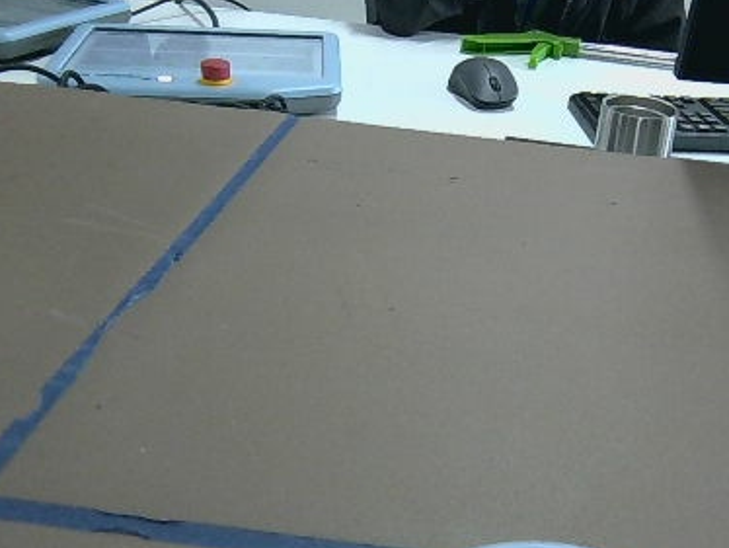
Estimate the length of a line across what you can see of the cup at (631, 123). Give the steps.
Actual size: about 5.4 cm
Edges: (599, 120), (672, 128)
Apparent size = sqrt((672 - 599)^2 + (128 - 120)^2) = 73 px
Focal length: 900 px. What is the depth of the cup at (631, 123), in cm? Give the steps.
Distance = focal length * actual size / apparent size = 900 * 5.4 / 73 = 66.6 cm
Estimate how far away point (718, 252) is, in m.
0.512
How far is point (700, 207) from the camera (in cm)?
56.5
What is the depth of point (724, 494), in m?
0.335
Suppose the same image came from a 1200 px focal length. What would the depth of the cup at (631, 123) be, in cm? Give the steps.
Distance = focal length * actual size / apparent size = 1200 * 5.4 / 73 = 88.8 cm
